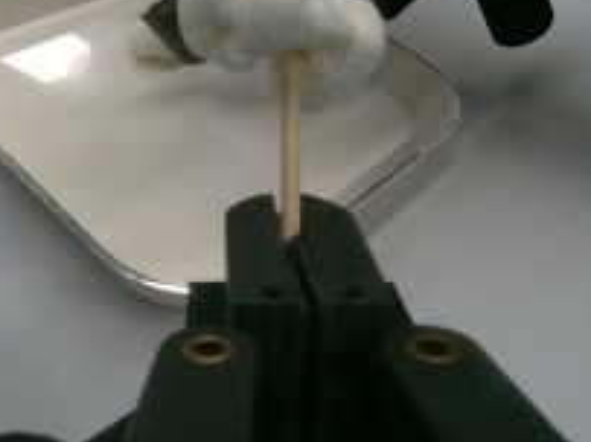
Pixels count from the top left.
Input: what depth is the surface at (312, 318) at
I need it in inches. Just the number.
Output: 3.2
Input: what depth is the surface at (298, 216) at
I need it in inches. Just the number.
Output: 4.0
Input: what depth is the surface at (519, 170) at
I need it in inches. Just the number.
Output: 9.6
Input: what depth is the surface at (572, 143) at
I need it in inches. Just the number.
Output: 10.4
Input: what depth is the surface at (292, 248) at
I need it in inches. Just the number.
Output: 3.7
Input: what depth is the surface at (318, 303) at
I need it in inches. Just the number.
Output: 3.2
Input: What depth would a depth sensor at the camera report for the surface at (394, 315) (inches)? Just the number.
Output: 3.2
